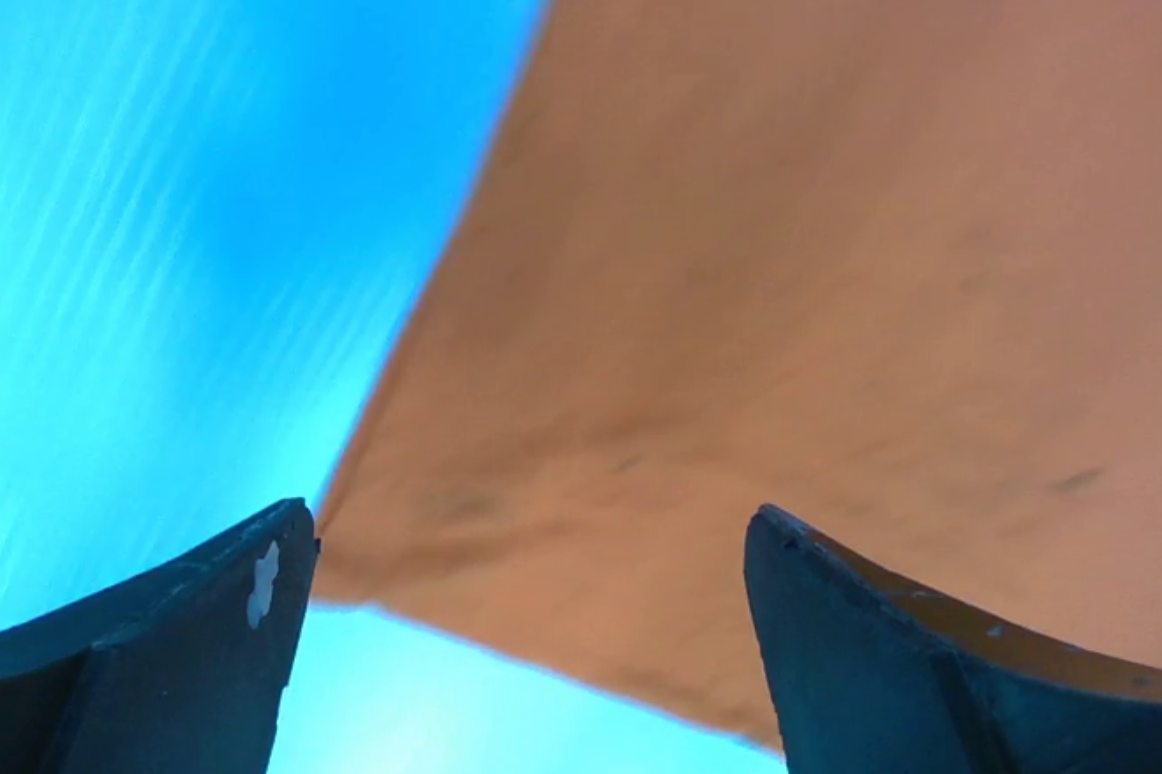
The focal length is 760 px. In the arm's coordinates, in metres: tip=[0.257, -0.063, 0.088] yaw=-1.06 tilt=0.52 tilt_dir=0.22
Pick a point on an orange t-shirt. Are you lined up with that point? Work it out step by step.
Orange t-shirt: at (856, 318)
Spot straight below the gripper: (479, 395)
Error right in the picture ≈ 0.111 m
Error up in the picture ≈ 0.020 m
Picture right, in the arm's axes = (cos(yaw), sin(yaw)) = (cos(-1.06), sin(-1.06)) = (0.489, -0.872)
Picture up, in the arm's axes = (-sin(yaw), cos(yaw)) = (0.872, 0.489)
Move = error right × picture right + error up × picture up = 0.111 × (0.489, -0.872) + 0.020 × (0.872, 0.489) = (0.072, -0.087) m
New position = tip + move = (0.257, -0.063) + (0.072, -0.087) = (0.329, -0.150) m
Length of the move = √(0.072² + (-0.087)²) = 0.113 m
Lined up (within 0.02 m)? 0.113 ≥ 0.02, so no
